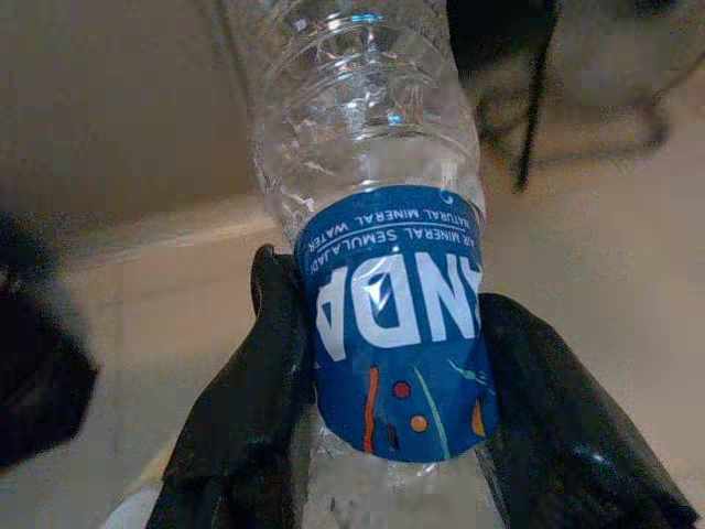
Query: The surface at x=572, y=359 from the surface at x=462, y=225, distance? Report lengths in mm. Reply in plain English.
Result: From the surface at x=572, y=359 to the surface at x=462, y=225 it is 29 mm.
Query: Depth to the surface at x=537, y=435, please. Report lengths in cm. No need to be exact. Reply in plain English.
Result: The surface at x=537, y=435 lies at roughly 6 cm from the camera.
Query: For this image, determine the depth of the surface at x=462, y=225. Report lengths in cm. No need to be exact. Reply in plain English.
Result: Looking through the camera, the surface at x=462, y=225 is about 8 cm away.
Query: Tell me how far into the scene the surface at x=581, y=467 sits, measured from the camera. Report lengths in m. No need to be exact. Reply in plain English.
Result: From where the picture was taken, the surface at x=581, y=467 is about 0.06 m away.
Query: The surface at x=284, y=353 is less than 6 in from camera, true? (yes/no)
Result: yes
